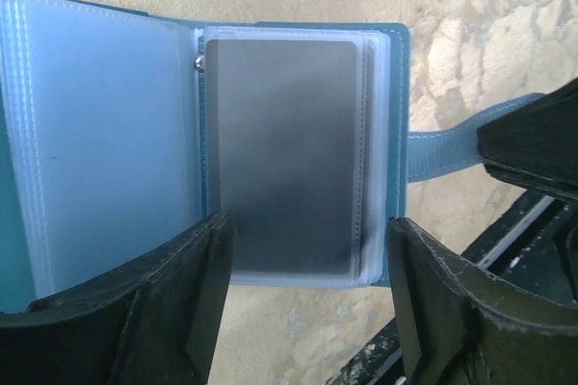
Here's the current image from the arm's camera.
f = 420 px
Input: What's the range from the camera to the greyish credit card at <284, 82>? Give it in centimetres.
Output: 14.7 centimetres
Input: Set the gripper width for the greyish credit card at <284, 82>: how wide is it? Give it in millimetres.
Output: 53 millimetres
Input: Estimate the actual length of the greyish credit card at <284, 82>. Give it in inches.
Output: 3.3 inches
